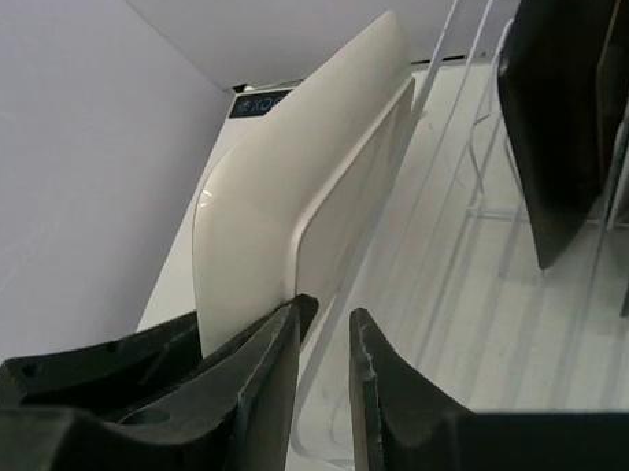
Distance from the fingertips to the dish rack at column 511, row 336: 261 millimeters.
